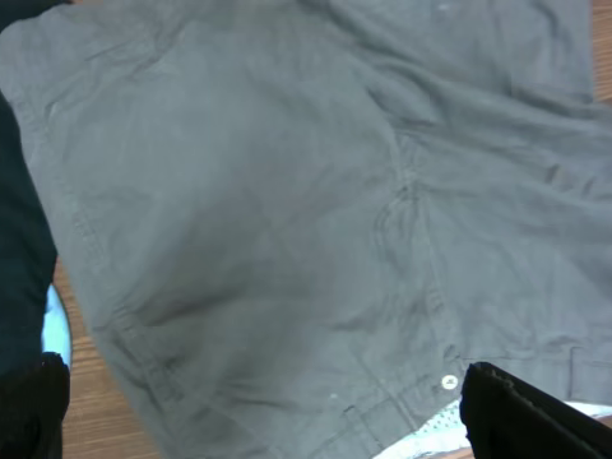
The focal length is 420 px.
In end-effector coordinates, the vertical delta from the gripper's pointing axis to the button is 226 millimetres down.
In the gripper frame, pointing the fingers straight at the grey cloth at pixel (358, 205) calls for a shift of 85 millimetres right and 78 millimetres down.
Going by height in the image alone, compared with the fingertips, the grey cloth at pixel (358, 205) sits higher.
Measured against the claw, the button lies right.
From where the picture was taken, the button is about 389 millimetres away.
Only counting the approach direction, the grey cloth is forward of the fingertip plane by 290 millimetres.
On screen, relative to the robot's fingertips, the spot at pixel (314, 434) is lower.
